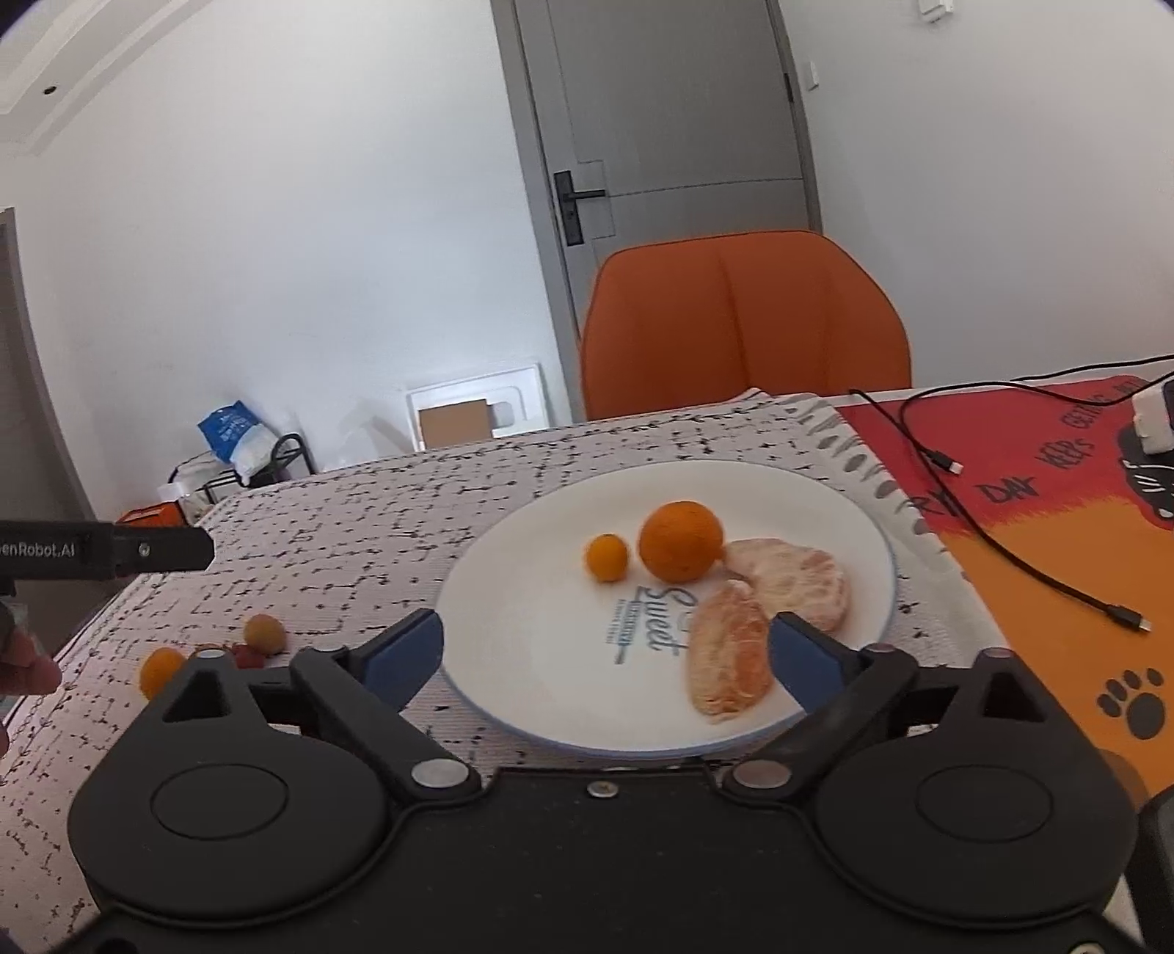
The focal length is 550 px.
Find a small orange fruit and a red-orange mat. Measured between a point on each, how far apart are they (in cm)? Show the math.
Small orange fruit: pixel (607, 558), depth ~ 28.3 cm
Red-orange mat: pixel (1043, 514), depth ~ 27.0 cm
Difference in the image plane ~ 28.3 cm
Depth difference = 28.3 - 27.0 = 1.3 cm
Straight-line distance = sqrt(difference in the image plane**2 + depth difference**2) = sqrt(28.3**2 + 1.3**2) = 28.3 cm
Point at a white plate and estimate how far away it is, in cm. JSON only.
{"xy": [529, 646], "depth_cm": 25.1}
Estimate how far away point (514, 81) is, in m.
1.319
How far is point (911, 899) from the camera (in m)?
0.033
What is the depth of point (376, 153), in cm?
142.1
